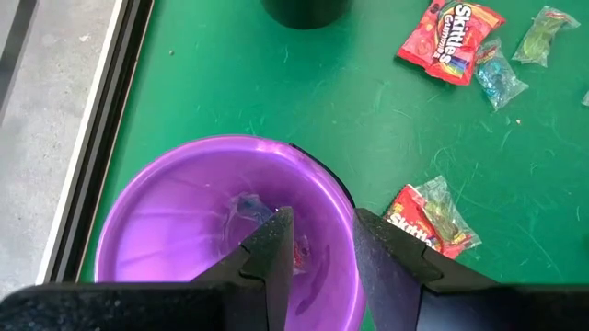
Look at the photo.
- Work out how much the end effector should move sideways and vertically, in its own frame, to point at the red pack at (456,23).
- Right by 6.0 in, then up by 3.6 in.
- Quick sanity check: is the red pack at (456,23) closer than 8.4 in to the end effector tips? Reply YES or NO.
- NO.
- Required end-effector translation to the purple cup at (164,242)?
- Left by 4.6 in, then down by 3.1 in, then forward by 4.1 in.
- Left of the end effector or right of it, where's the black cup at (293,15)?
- Left.
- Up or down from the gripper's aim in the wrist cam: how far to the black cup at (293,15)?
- Up by 3.9 in.
